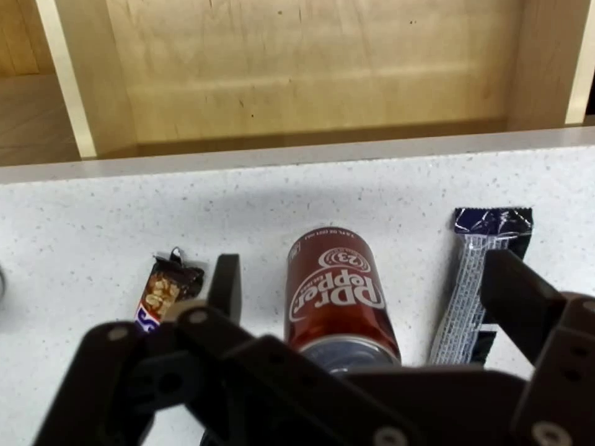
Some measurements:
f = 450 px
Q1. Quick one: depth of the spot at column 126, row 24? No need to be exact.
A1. I'd say 15 inches.

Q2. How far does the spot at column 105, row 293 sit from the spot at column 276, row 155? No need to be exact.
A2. roughly 6 inches

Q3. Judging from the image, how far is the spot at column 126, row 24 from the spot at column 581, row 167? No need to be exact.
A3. It comes to 14 inches.

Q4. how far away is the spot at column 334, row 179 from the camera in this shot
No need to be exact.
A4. Around 11 inches.

